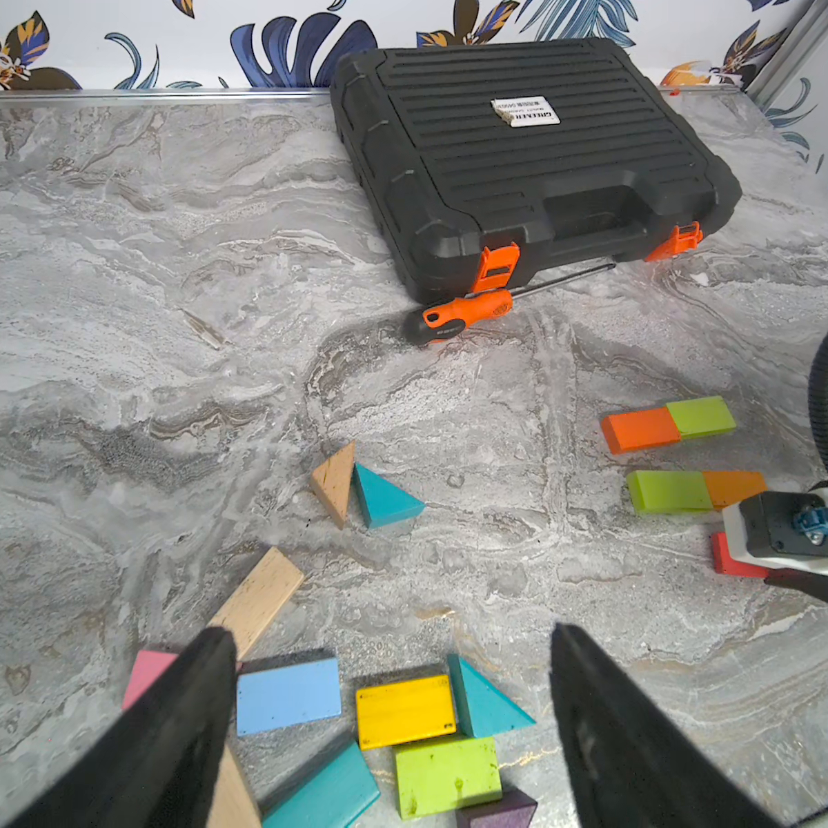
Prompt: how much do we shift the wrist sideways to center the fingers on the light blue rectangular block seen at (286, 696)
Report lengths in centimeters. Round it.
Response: 6 centimeters left.

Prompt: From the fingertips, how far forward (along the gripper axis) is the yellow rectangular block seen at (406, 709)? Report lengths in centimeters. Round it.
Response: About 11 centimeters.

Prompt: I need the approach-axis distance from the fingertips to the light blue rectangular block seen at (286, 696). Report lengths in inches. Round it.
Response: About 4 inches.

